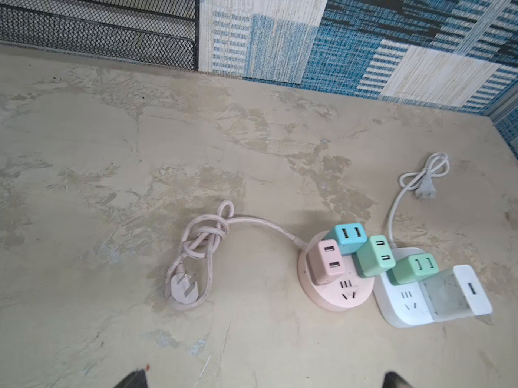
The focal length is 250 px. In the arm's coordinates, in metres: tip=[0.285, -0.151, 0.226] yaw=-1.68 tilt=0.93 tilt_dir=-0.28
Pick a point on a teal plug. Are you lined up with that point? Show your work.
Teal plug: pixel (373, 261)
Going straight down, the gripper lands at: (222, 348)
Gap right in the picture ≈ 0.175 m
Gap up in the picture ≈ 0.087 m
Picture right, in the arm's axes = (cos(yaw), sin(yaw)) = (cos(-1.68), sin(-1.68)) = (-0.109, -0.994)
Picture up, in the arm's axes = (-sin(yaw), cos(yaw)) = (0.994, -0.109)
Move = gap right × picture right + gap up × picture up = 0.175 × (-0.109, -0.994) + 0.087 × (0.994, -0.109) = (0.067, -0.183) m
New position = tip + move = (0.285, -0.151) + (0.067, -0.183) = (0.352, -0.334) m
Distance to move = √(0.067² + (-0.183)²) = 0.195 m
Lined up (within 0.02 m)? 0.195 ≥ 0.02, so no
